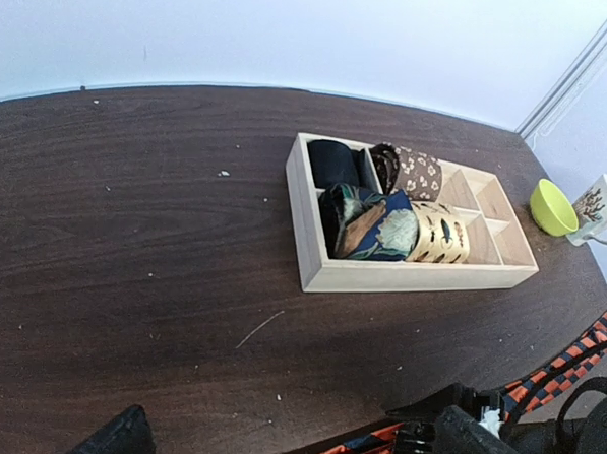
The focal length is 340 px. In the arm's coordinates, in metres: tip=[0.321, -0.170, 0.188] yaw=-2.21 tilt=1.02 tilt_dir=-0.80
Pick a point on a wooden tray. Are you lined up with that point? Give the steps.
Wooden tray: at (506, 248)
Where the gripper would land if it went straight down: (233, 441)
Offset right in the image: about 0.345 m
Offset up in the image: about 0.227 m
Image right, in the arm's axes = (cos(yaw), sin(yaw)) = (cos(-2.21), sin(-2.21)) = (-0.597, -0.803)
Image up, in the arm's axes = (-sin(yaw), cos(yaw)) = (0.803, -0.597)
Move = offset right * image right + offset up * image up = 0.345 * (-0.597, -0.803) + 0.227 * (0.803, -0.597) = (-0.024, -0.413) m
New position = tip + move = (0.321, -0.170) + (-0.024, -0.413) = (0.297, -0.583) m
Length of the move = sqrt((-0.024)^2 + (-0.413)^2) = 0.414 m
Lined up (within 0.02 m)? 0.414 >= 0.02, so no
